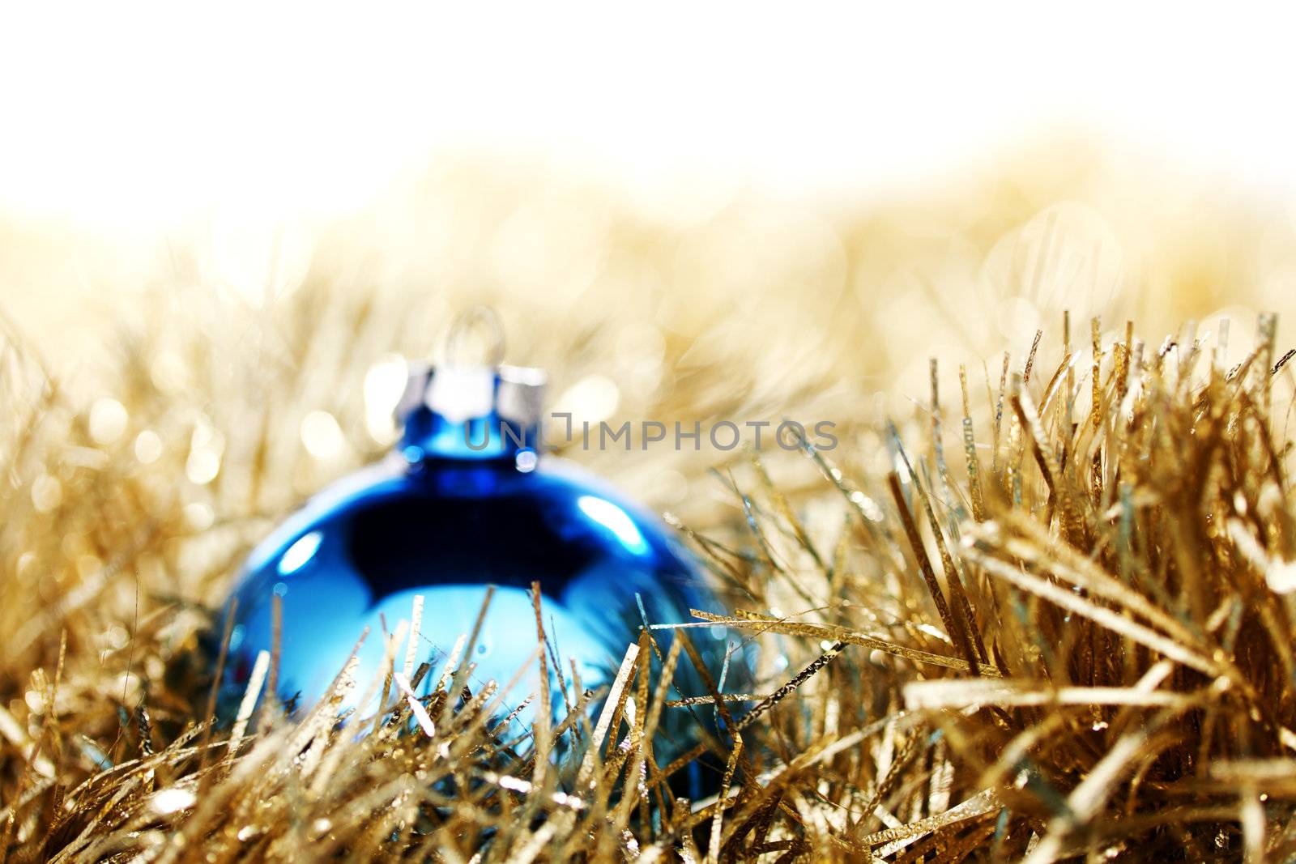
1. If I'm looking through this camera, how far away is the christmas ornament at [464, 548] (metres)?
0.196 metres
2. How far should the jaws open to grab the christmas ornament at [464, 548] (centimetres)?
5.1 centimetres
